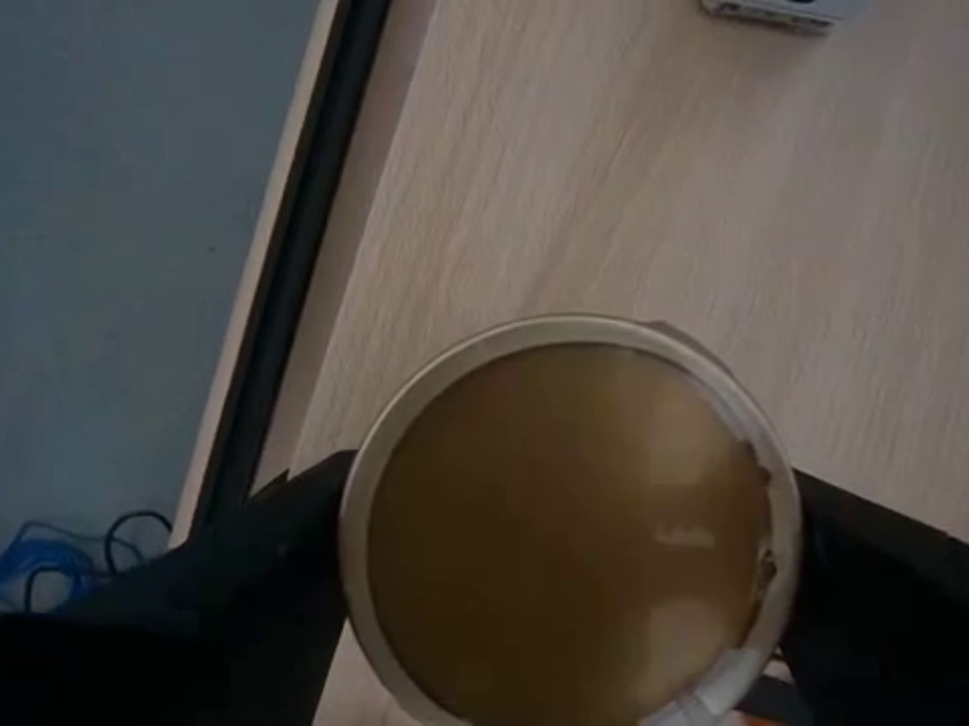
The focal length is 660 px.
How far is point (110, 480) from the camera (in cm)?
108.8
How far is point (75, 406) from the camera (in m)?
1.081
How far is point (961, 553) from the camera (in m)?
0.069
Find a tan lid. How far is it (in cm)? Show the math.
Location: (560, 513)
Endpoints: (340, 520), (800, 520)
Apparent size = 800 - 340 = 460 px
Physical size: about 6.0 cm
Distance from the camera = focal length * physical size / apparent size = 660 * 6.0 / 460 = 8.6 cm
